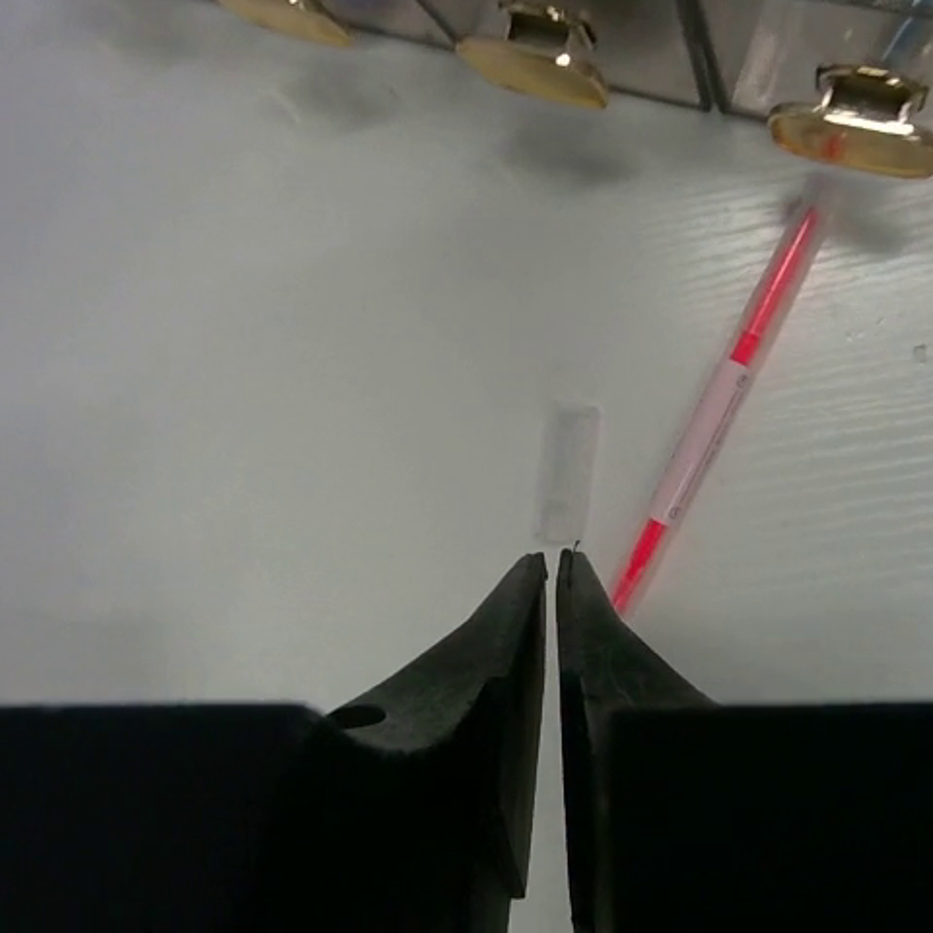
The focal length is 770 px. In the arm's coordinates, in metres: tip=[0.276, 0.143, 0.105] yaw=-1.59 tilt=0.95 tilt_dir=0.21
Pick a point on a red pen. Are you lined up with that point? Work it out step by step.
Red pen: pixel (780, 282)
Going straight down, the gripper lands at: (640, 548)
Offset right in the image ≈ 0.041 m
Offset up in the image ≈ 0.072 m
Image right, in the arm's axes = (cos(yaw), sin(yaw)) = (cos(-1.59), sin(-1.59)) = (-0.019, -1.000)
Image up, in the arm's axes = (-sin(yaw), cos(yaw)) = (1.000, -0.019)
Move = offset right · image right + offset up · image up = 0.041 · (-0.019, -1.000) + 0.072 · (1.000, -0.019) = (0.071, -0.042) m
Target = tip + move = (0.276, 0.143) + (0.071, -0.042) = (0.347, 0.101) m
Distance to move = √(0.071² + (-0.042)²) = 0.082 m
Lined up (within 0.02 m)? 0.082 ≥ 0.02, so no
